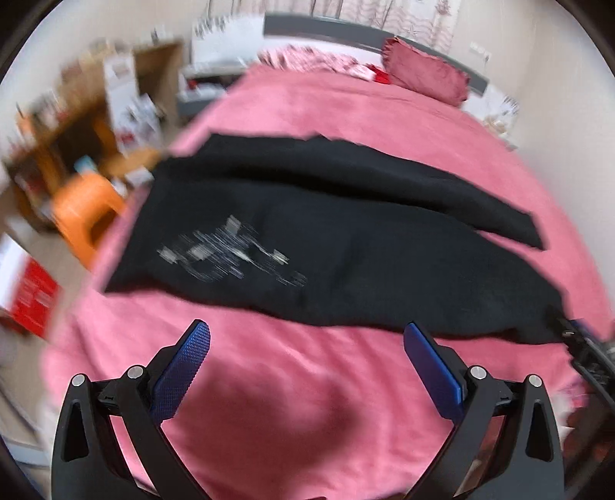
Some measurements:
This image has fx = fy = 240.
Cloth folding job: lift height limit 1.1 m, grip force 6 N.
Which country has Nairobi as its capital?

Nairobi is the capital of Kenya.

Distance of the spot at 427,405 from the lens, in cm? Just the number.

18.0

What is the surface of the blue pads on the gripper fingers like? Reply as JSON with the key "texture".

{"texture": "ridged"}

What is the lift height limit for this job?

The lift height limit is 1.1 m.

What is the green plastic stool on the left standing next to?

The stool is orange, not green.

If you stretched a string from the spot at 432,134 straight to the pink bedspread near 308,385, how long would it be, in cm? Just the number.

77.6

Could you work out the distance between the spot at 157,157 and the spot at 327,75, in cm? Just the number.

93.1

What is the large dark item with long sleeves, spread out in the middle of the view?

It is a black long-sleeved top.

